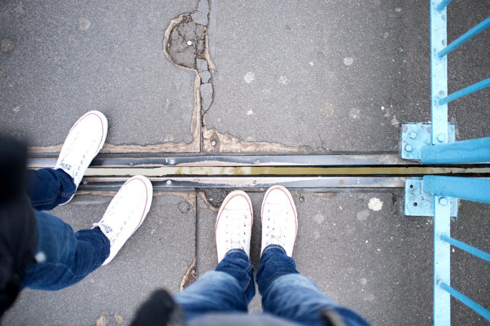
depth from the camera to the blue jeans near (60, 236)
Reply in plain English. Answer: The blue jeans near (60, 236) appears at a camera distance of 74.3 centimetres.
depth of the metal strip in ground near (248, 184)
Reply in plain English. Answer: The metal strip in ground near (248, 184) appears at a camera distance of 102.0 centimetres.
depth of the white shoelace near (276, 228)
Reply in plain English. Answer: The white shoelace near (276, 228) appears at a camera distance of 96.2 centimetres.
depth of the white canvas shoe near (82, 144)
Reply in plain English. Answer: The white canvas shoe near (82, 144) appears at a camera distance of 98.8 centimetres.
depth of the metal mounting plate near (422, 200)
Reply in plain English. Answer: The metal mounting plate near (422, 200) appears at a camera distance of 98.4 centimetres.
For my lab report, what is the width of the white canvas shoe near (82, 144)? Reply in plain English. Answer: The span of the white canvas shoe near (82, 144) from edge to edge is 9.9 centimetres.
